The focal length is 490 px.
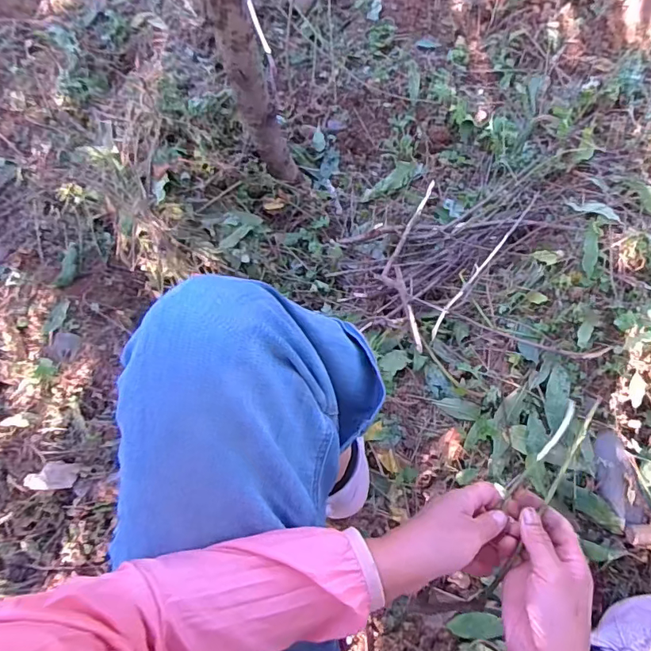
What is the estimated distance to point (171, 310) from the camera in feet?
1.190

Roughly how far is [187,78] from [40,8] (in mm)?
472

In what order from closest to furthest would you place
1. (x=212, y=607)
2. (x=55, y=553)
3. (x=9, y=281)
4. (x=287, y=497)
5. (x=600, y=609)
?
(x=212, y=607), (x=287, y=497), (x=600, y=609), (x=55, y=553), (x=9, y=281)

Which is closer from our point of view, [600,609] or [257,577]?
[257,577]

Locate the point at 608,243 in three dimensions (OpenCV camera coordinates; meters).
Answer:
(0.489, -0.139, 0.784)

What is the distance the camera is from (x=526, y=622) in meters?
0.354

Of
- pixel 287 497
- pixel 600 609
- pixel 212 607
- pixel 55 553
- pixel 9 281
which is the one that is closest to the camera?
pixel 212 607

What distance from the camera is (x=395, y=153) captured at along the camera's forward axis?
41.53 inches

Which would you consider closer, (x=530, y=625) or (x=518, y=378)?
(x=530, y=625)

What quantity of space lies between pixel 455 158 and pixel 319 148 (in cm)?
30.0

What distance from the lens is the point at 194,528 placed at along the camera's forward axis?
0.375 metres

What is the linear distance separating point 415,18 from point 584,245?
69.3cm

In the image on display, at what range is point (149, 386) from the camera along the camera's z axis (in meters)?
0.359

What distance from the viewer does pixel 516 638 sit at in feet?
1.172

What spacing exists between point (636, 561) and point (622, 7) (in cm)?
105.5

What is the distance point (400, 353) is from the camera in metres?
0.858

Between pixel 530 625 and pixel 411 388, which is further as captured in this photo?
pixel 411 388

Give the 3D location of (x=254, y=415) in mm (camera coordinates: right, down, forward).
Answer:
(-48, 66, 363)

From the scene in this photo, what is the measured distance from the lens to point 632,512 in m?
0.663

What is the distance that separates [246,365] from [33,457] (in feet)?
2.247

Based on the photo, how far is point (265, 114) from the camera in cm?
89.0

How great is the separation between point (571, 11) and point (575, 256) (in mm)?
577

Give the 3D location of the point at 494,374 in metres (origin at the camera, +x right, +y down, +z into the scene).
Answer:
(0.274, 0.080, 0.748)
